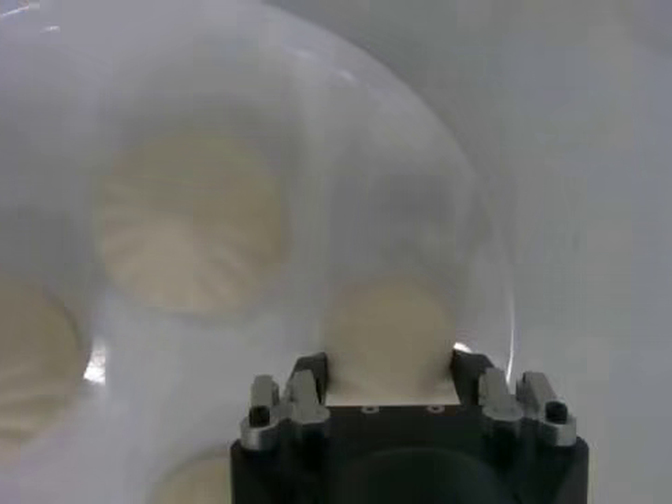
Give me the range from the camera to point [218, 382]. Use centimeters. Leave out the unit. 23.7
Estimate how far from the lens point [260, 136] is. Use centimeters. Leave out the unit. 22.8
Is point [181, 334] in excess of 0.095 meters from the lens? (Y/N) Y.
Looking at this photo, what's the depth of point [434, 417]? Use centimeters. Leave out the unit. 15.8
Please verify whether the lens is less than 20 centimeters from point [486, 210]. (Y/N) N.
